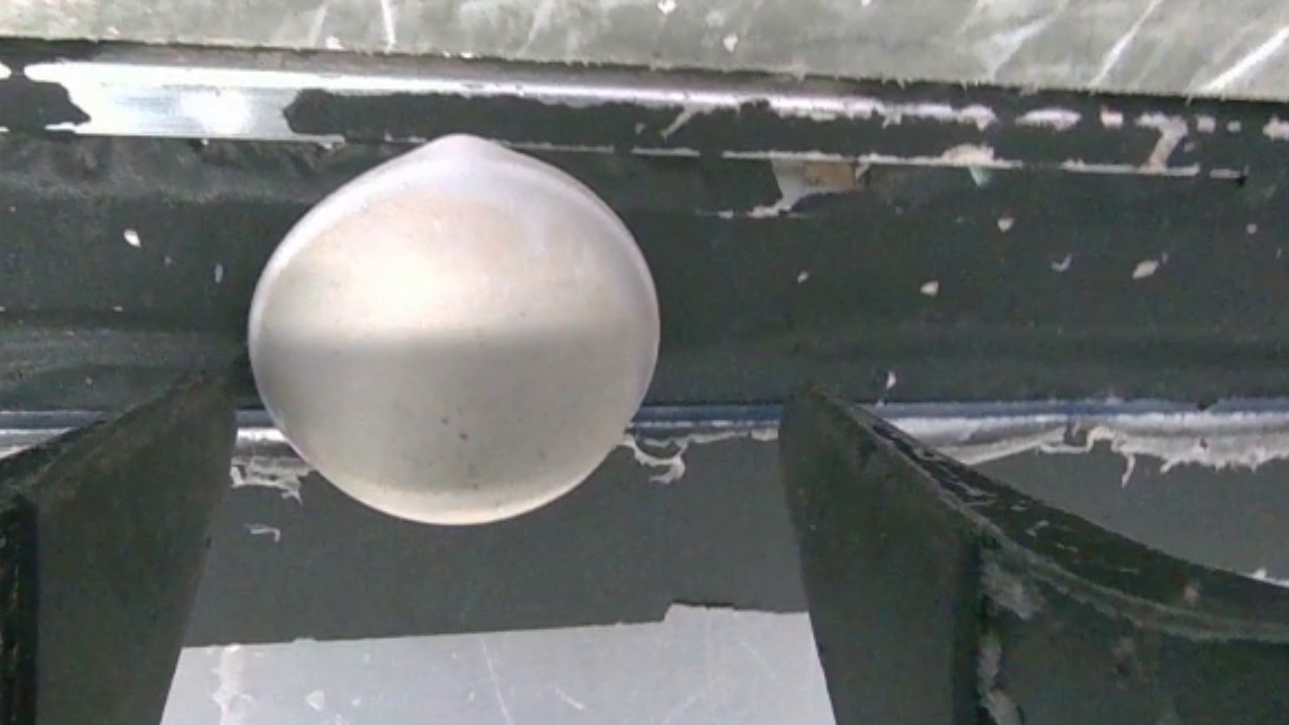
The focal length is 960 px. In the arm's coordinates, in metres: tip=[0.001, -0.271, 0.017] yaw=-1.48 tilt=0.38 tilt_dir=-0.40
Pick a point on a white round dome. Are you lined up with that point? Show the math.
White round dome: pixel (454, 319)
Where the gripper would land: (500, 394)
Error right in the image ≈ -0.007 m
Error up in the image ≈ 0.019 m
Image right, in the arm's axes = (cos(yaw), sin(yaw)) = (cos(-1.48), sin(-1.48)) = (0.091, -0.996)
Image up, in the arm's axes = (-sin(yaw), cos(yaw)) = (0.996, 0.091)
Move = error right × image right + error up × image up = -0.007 × (0.091, -0.996) + 0.019 × (0.996, 0.091) = (0.018, 0.009) m
New position = tip + move = (0.001, -0.271) + (0.018, 0.009) = (0.019, -0.262) m
Length of the move = √(0.018² + 0.009²) = 0.02012 m
Lined up (within 0.02 m)? 0.02012 ≥ 0.02, so no
